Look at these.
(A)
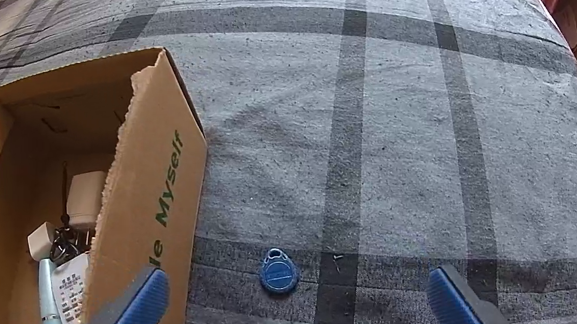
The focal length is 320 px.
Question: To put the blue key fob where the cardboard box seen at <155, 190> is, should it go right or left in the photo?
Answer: left

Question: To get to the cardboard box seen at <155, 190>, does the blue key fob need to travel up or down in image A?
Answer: up

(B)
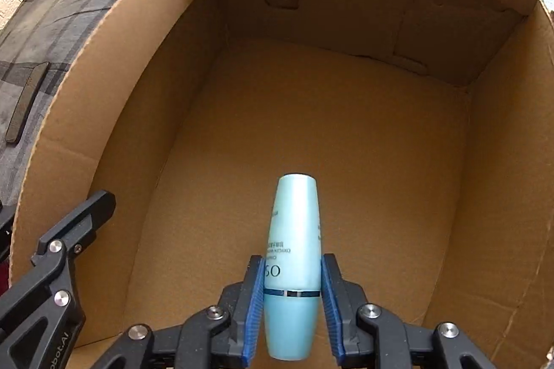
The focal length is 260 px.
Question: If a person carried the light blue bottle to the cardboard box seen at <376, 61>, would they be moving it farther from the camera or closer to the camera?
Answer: farther

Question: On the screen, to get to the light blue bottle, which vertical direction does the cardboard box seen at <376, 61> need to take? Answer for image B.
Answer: down

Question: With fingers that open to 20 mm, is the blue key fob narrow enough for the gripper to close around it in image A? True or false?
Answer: false

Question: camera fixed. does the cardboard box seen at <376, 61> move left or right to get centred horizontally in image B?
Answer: left

